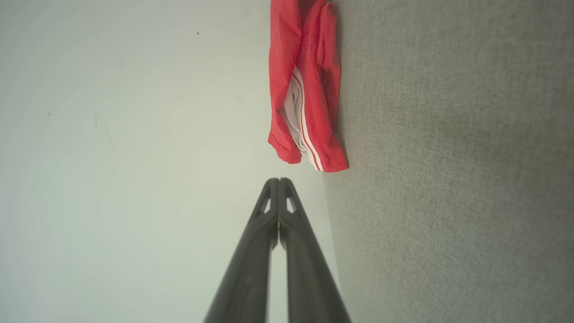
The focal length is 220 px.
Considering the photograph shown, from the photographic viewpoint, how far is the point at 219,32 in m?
0.457

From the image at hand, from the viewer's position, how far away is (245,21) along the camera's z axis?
1.485ft

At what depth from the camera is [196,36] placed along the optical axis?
0.457 metres

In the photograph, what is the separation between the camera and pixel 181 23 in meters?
0.445

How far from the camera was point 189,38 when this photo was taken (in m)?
0.459

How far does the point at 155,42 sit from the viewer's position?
455 mm

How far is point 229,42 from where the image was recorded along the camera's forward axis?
0.467 metres

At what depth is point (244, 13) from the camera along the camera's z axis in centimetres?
44.6

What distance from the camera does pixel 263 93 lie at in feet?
1.674
